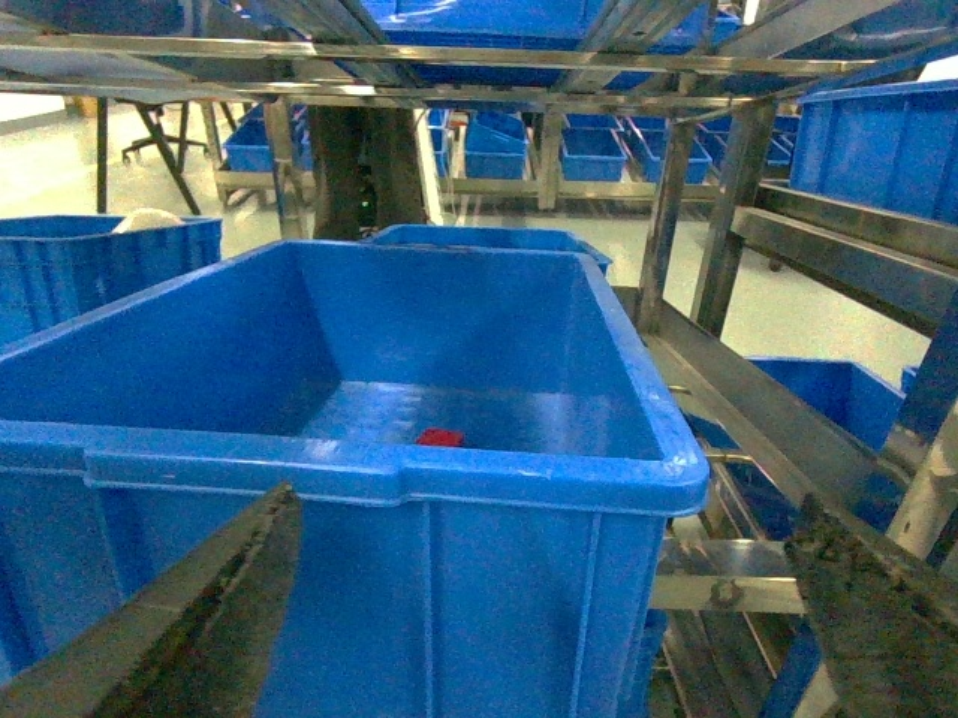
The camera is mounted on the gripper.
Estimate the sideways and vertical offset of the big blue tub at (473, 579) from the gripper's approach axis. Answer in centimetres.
1.9 cm to the left; 13.3 cm down.
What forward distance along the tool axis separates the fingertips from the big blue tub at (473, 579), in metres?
0.100 m.
